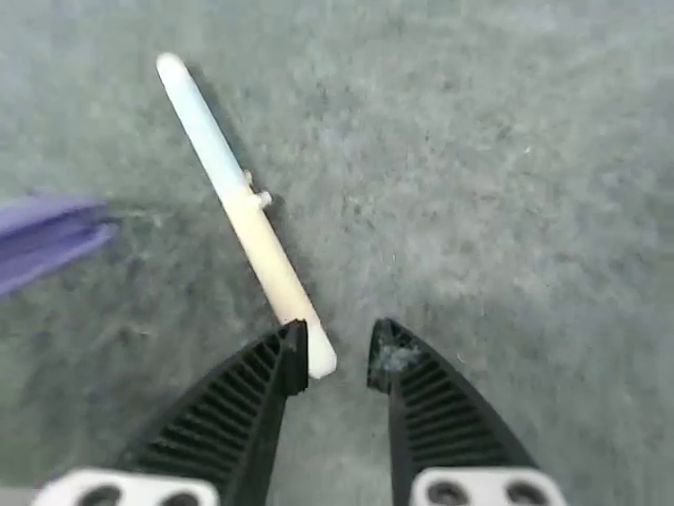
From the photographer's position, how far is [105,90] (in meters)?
0.205

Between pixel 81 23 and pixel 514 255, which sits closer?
pixel 514 255

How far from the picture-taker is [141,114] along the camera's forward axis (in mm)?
199

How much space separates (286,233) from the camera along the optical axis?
0.580 ft

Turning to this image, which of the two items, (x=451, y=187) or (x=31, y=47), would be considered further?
(x=31, y=47)

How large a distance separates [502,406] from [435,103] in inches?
4.44

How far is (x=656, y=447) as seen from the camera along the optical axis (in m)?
0.144

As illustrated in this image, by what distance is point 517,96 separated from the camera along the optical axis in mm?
181

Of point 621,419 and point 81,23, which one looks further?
point 81,23

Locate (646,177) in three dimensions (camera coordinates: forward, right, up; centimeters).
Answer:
(16.7, 10.4, 2.7)

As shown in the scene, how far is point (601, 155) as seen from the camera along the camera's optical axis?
0.171m

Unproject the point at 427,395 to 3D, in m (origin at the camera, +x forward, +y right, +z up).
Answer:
(0.101, 0.017, -0.030)

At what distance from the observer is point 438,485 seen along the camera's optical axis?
0.074 m

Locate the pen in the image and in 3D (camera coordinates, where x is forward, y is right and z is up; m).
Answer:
(237, 206), at (0.172, -0.040, 0.017)

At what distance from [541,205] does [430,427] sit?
0.106 m

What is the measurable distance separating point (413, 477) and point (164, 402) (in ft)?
0.368

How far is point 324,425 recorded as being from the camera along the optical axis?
156 millimetres

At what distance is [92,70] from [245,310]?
0.432 feet
